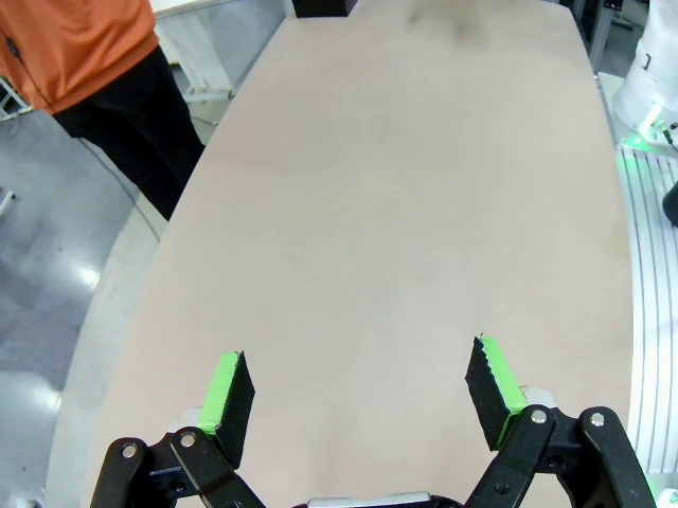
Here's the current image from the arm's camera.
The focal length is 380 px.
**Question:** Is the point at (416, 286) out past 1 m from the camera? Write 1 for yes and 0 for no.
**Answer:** 0

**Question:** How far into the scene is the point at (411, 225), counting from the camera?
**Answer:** 0.438 m.

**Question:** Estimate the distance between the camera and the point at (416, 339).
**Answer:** 0.381 m.

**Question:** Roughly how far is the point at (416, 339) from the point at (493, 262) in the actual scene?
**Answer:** 0.120 m.

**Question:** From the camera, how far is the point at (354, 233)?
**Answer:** 0.448 m.

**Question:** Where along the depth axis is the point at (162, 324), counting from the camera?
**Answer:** 0.443 m.

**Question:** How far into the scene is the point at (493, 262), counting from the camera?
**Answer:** 0.400 m.

